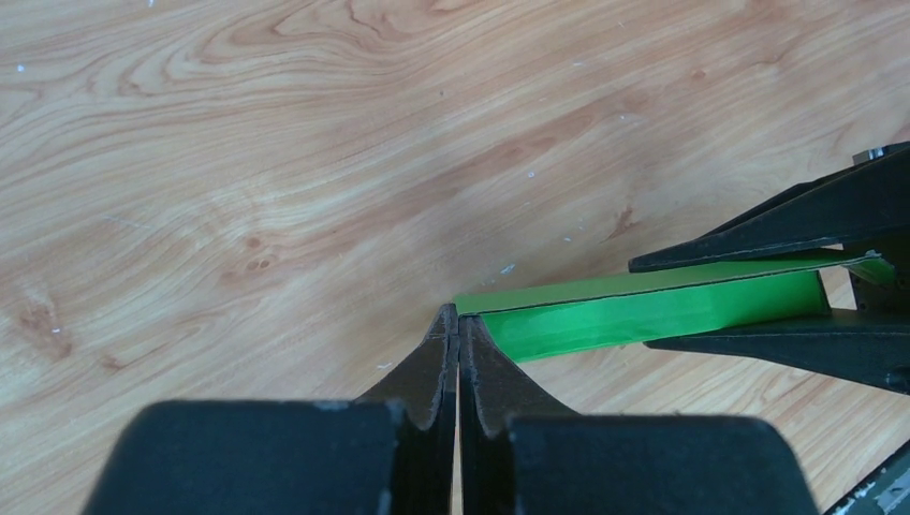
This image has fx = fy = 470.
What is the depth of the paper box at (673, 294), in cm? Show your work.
Physical size ≈ 2.3 cm
Edges: (670, 269), (679, 336)
Apparent size = √((679 − 670)² + (336 − 269)²) = 68 px
Distance = focal length × physical size / apparent size = 470 × 2.3 / 68 = 15.9 cm
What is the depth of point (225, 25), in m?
0.23
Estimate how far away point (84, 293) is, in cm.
20.1
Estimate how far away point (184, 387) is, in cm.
20.4
